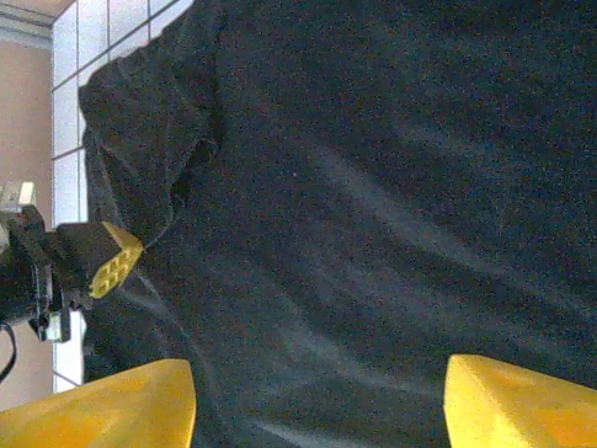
Question: Estimate depth: pixel (403,294).
a) 259 mm
b) 124 mm
c) 179 mm
Answer: a) 259 mm

Question: pixel (159,3) or pixel (0,165) nearer to camera
a) pixel (159,3)
b) pixel (0,165)
Answer: a) pixel (159,3)

Question: What's the spatial distance between pixel (358,243) and pixel (366,67)?
a) 101 mm
b) 159 mm
c) 250 mm
Answer: a) 101 mm

